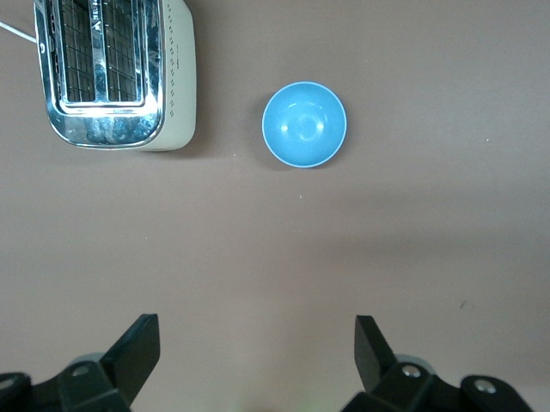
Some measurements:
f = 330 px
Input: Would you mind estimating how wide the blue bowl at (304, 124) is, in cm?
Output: 13.6 cm or so.
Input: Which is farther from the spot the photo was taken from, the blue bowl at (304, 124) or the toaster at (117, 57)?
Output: The blue bowl is further away.
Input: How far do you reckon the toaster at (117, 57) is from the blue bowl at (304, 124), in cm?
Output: approx 29.2 cm
